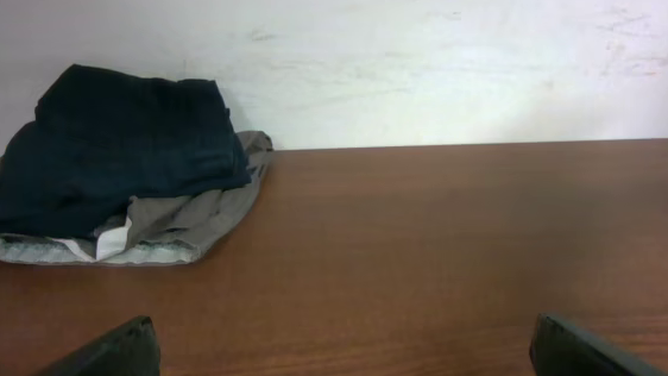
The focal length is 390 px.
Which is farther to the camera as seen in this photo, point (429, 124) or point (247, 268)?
point (429, 124)

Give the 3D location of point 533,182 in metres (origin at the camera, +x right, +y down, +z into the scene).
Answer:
(0.275, -0.007, 0.520)

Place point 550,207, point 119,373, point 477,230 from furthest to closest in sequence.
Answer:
1. point 550,207
2. point 477,230
3. point 119,373

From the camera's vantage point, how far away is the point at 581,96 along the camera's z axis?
0.618m

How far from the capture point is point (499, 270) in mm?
364

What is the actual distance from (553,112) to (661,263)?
0.329 metres

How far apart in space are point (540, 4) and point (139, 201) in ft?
1.917

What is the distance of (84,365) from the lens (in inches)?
2.76

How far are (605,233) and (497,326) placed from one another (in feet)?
0.699

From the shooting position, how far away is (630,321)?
30.5cm

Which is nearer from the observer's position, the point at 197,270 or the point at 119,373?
the point at 119,373

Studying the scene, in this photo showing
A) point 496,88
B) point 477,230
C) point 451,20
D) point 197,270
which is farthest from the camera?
point 496,88

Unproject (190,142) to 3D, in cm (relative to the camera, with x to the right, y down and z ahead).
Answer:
(-16.3, -5.2, 44.9)

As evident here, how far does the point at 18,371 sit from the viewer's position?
277 mm

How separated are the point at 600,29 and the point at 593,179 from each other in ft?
0.765

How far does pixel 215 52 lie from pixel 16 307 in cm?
37.7

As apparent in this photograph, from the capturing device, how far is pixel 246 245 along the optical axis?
40.3cm

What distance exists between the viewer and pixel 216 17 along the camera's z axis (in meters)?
0.528

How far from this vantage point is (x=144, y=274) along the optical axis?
365 millimetres

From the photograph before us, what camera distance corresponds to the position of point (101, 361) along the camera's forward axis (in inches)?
2.91

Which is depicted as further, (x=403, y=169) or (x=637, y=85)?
(x=637, y=85)

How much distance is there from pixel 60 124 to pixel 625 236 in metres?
0.674

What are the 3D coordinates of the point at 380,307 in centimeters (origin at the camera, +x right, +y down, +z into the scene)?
(4.0, 10.2, 32.6)
